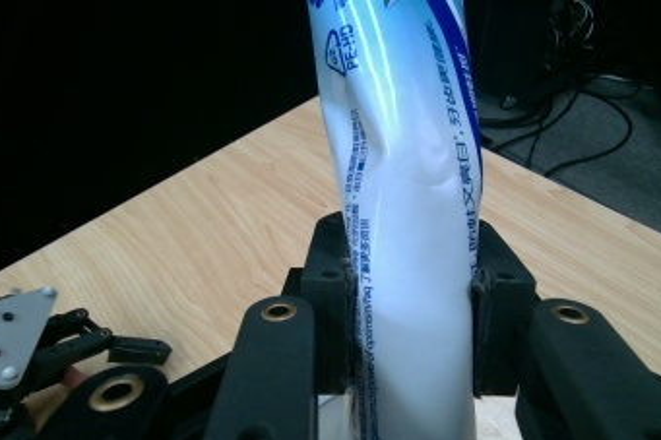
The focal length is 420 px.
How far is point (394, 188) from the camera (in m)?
0.08
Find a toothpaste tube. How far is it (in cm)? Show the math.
Pixel: (390, 43)
Edge pixels: (348, 235), (477, 224)
Size in the image = sqrt((477 - 348)**2 + (235 - 224)**2) = 129 px
True size ~ 2.6 cm
Depth = focal length * true size / size in the image = 420 * 2.6 / 129 = 8.5 cm
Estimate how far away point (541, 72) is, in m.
1.43
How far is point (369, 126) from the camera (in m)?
0.08
